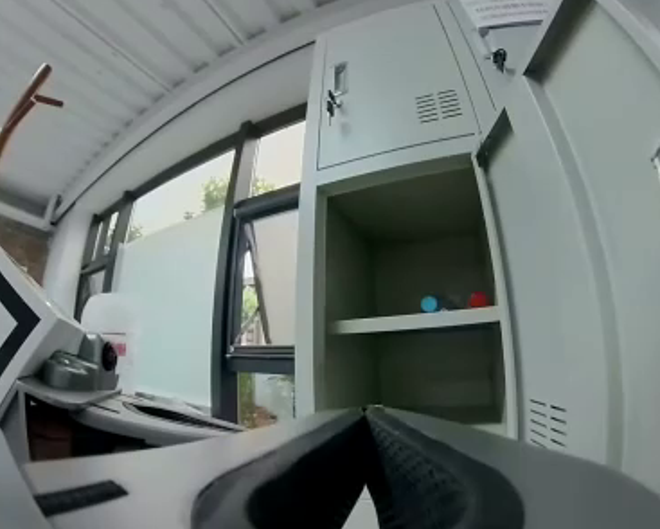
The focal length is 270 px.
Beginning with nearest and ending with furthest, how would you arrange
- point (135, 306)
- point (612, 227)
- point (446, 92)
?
point (612, 227), point (446, 92), point (135, 306)

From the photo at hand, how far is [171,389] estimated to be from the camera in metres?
1.57

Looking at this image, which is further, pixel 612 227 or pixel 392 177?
pixel 392 177

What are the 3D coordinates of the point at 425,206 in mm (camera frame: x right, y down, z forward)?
(193, -121, 526)

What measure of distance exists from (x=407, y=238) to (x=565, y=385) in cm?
58.1

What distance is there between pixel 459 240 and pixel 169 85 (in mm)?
2274

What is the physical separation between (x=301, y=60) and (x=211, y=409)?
1.98 m

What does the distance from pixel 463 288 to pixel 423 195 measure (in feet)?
1.05

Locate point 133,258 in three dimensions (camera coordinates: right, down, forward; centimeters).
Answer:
(-170.8, -6.2, 215.2)

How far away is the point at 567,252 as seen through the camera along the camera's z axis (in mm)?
167

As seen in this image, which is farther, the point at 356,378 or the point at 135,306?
the point at 135,306

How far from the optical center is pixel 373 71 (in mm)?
454

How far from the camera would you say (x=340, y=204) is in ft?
1.77

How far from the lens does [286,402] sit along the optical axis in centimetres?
128.0

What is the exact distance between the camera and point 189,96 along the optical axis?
161.8 cm

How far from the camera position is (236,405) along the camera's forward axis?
4.357 feet

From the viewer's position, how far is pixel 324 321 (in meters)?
0.39
